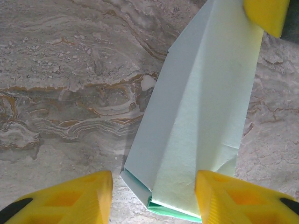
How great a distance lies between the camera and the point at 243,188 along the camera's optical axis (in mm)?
69

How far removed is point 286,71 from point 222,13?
0.234 metres

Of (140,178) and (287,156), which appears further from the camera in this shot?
(287,156)

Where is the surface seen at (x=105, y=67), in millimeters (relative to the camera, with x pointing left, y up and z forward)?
(49, 48, 197)

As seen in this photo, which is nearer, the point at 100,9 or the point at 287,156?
the point at 100,9

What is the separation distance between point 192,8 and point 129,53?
0.377ft

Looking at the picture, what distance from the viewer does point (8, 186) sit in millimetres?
155

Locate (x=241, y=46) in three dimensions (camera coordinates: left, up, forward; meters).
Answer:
(-0.058, 0.042, 0.117)

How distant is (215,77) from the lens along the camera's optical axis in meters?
0.108

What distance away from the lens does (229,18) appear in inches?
4.65

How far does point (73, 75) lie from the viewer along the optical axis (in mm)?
185

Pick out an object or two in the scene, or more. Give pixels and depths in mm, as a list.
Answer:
- box [201, 116]: 101 mm

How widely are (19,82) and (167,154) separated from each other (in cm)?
15.9

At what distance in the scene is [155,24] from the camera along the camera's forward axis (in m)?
0.224

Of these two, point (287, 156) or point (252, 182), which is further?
point (287, 156)

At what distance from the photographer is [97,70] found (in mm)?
193

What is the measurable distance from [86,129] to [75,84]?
47 millimetres

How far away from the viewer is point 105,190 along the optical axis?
0.082 metres
